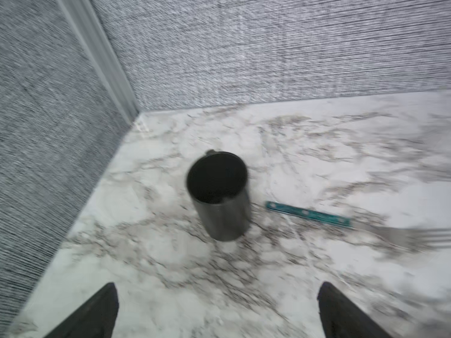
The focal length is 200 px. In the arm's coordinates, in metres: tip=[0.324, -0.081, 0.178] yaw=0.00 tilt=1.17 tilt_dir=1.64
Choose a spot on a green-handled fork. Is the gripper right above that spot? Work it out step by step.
Green-handled fork: pixel (411, 239)
Spot straight below the gripper: (238, 328)
Offset right in the image ≈ 0.220 m
Offset up in the image ≈ 0.081 m
Image right, in the arm's axes = (cos(yaw), sin(yaw)) = (cos(0.00), sin(0.00)) = (1.000, 0.000)
Image up, in the arm's axes = (-sin(yaw), cos(yaw)) = (0.000, 1.000)
Move = offset right * image right + offset up * image up = 0.220 * (1.000, 0.000) + 0.081 * (0.000, 1.000) = (0.220, 0.081) m
Target = tip + move = (0.324, -0.081) + (0.220, 0.081) = (0.544, 0.000) m
Length of the move = sqrt(0.220^2 + 0.081^2) = 0.234 m
Lined up (within 0.02 m)? 0.234 >= 0.02, so no
